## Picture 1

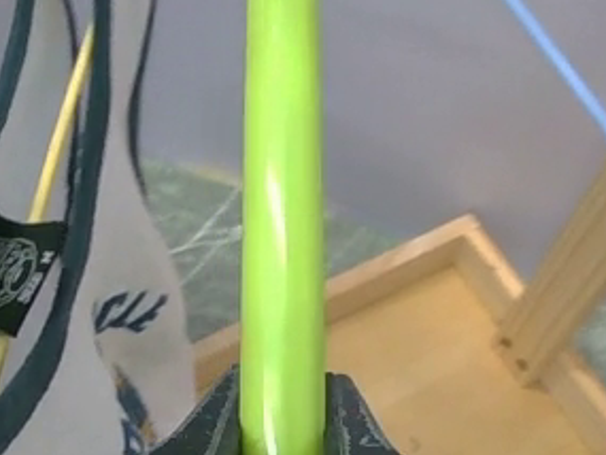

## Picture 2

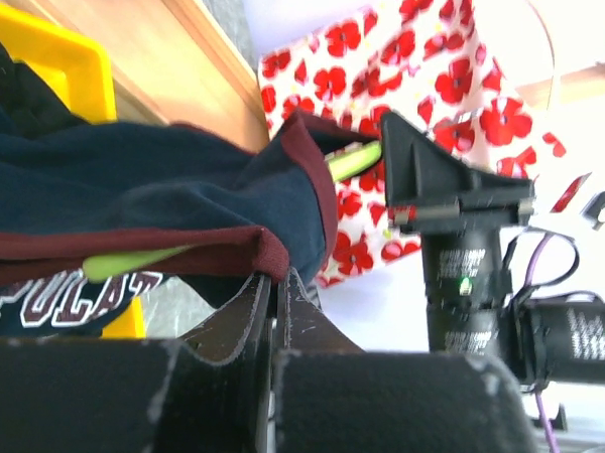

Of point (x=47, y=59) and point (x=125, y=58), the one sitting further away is point (x=125, y=58).
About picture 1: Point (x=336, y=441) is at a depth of 10.6 cm.
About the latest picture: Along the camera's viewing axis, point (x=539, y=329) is 26.2 cm out.
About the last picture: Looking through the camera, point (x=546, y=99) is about 53.0 cm away.
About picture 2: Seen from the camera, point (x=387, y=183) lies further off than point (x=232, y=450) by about 24.0 cm.
